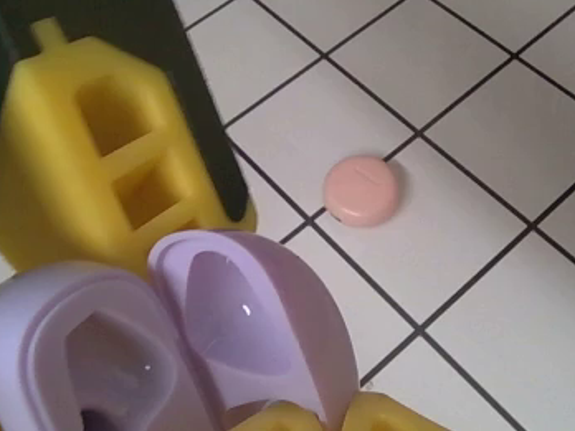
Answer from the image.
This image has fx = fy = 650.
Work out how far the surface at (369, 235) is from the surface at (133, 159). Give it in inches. About 13.0 inches apart.
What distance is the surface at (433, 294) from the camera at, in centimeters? About 39.0 centimeters.
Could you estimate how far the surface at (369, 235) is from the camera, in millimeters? About 414 millimeters.
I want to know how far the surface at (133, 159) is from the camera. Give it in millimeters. Close to 92 millimeters.
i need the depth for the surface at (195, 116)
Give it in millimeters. It's about 99 millimeters away.
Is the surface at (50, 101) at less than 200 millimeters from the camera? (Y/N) Y
